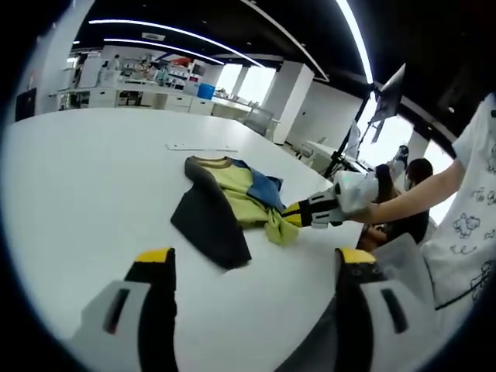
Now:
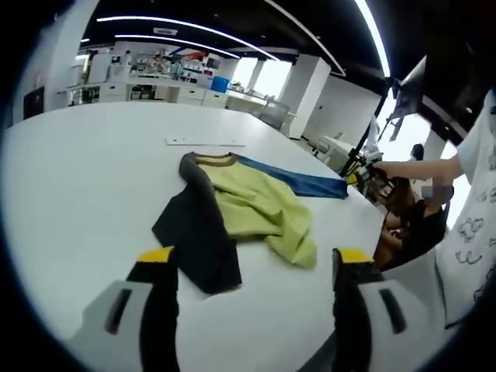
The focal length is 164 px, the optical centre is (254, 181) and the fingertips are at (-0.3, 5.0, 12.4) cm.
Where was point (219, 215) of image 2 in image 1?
[229, 207]
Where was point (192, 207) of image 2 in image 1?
[203, 201]
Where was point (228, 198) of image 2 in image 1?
[229, 194]
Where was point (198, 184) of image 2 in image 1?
[205, 183]
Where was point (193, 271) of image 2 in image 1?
[211, 252]
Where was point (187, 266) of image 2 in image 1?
[205, 248]
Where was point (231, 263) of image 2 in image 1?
[241, 244]
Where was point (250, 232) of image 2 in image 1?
[253, 219]
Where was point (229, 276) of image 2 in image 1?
[240, 255]
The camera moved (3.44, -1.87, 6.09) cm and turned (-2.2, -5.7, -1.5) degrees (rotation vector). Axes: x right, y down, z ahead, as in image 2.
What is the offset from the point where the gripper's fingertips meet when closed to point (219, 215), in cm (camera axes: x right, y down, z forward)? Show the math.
Same point in image 1: (229, 207)
Lens distortion: small
With the camera's turn undone = (229, 207) rotated by (2.2, 5.7, 1.5) degrees = (245, 200)
Disparity in x = 245 − 219 = 26 px
Pixels from centre = 245 − 254 = -9 px
Depth = (focal length × move right − pixels from centre × move ahead) ÷ disparity = (164 × 3.44 − (-9) × 6.09) ÷ 26 = (564.16 − (-54.81)) ÷ 26 = 618.97 ÷ 26 = 23.8 cm
Right of the camera ≈ -5.1 cm
Down from the camera ≈ 5.1 cm
Offset = (right, down, depth) − fingertips = (-5.1, 5.1, 23.8) − (-0.3, 5.0, 12.4) = (-4.8, 0.1, 11.4) cm
Would the fingertips close on that exact spot? no
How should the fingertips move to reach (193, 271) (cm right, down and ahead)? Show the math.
Same point in image 1: (211, 252)
Lens distortion: too large to triangulate
Depth by eye ≈ 18.0 cm
Right of the camera ≈ -7.8 cm
Down from the camera ≈ 11.7 cm
Offset = (right, down, depth) − fingertips = (-7.8, 11.7, 18.0) − (-0.3, 5.0, 12.4) = (-7.5, 6.7, 5.6) cm
Would the fingertips close on that exact spot? no
